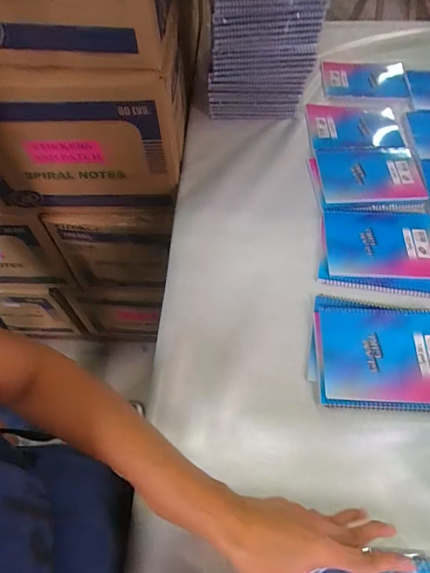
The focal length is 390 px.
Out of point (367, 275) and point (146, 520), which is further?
point (367, 275)

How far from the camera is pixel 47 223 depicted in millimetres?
923

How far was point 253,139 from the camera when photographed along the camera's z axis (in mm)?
878

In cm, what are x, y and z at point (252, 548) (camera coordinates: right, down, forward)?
(2.9, 20.0, 28.8)

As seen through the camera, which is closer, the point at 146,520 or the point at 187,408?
the point at 146,520

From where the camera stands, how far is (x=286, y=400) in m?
0.546

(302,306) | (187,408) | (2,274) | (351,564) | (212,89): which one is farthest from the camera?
(2,274)

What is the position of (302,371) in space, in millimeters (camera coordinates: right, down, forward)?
(130, 127, 572)

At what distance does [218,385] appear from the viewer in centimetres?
55.5

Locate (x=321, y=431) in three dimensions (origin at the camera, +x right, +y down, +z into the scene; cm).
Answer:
(14.5, 20.0, 52.3)

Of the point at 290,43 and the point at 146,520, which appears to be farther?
the point at 290,43

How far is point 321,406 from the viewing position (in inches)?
21.37

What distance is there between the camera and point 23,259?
1063 millimetres

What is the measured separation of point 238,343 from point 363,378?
0.188 m

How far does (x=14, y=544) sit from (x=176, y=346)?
363 mm

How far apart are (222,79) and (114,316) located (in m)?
0.782

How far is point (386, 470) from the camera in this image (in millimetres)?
491

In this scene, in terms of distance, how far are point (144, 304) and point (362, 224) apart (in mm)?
726

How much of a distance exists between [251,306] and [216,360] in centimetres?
10.8

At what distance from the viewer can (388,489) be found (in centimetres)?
47.7

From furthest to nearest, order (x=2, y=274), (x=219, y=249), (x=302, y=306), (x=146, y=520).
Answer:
(x=2, y=274), (x=219, y=249), (x=302, y=306), (x=146, y=520)

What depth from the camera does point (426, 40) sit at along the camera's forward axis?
1.205m

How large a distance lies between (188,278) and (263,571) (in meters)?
0.447
